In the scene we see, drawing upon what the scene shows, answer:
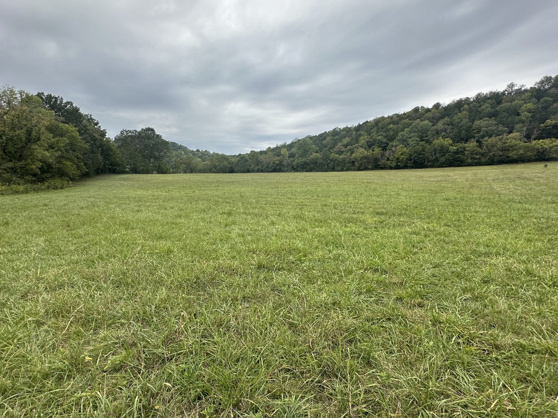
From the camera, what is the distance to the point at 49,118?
31626 mm

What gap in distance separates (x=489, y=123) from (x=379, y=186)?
73155mm

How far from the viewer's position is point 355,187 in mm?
20602

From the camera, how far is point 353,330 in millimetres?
2858

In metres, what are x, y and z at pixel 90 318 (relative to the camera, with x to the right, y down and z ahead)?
(-2.34, 1.36, 2.92)

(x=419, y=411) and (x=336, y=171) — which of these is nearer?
(x=419, y=411)

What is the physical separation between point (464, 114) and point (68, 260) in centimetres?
10275

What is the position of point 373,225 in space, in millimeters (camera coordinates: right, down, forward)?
(2786, 518, 7569)

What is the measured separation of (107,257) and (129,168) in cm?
6982

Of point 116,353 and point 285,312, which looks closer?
point 116,353

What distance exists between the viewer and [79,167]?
3645 cm

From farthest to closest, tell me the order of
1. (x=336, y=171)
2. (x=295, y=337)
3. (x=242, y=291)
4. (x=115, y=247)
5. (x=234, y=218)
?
1. (x=336, y=171)
2. (x=234, y=218)
3. (x=115, y=247)
4. (x=242, y=291)
5. (x=295, y=337)

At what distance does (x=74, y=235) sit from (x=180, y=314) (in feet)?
17.6

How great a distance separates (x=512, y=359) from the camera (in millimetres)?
2470

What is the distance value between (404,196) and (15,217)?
1762cm

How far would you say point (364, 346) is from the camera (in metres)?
2.59

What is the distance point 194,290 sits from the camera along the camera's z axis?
12.0ft

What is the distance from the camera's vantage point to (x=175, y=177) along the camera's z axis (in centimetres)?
4587

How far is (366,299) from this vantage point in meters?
3.50

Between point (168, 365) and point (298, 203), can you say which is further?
point (298, 203)

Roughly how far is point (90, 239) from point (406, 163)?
74181 millimetres

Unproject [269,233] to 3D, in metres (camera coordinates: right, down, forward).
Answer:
(-0.32, 0.67, 6.72)

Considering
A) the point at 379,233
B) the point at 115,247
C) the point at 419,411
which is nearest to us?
the point at 419,411
